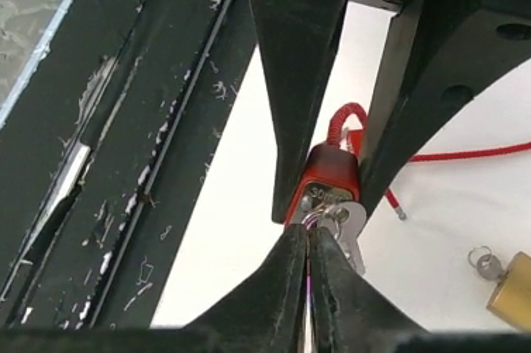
What about the brass padlock at 528,296, within 23 inches of the jaw tips? True or false? true
What about the silver key at 344,221, within 2 inches of the jaw tips? True or false? true
What about the red padlock at 328,180, within 0.4 inches of the jaw tips? True or false? false
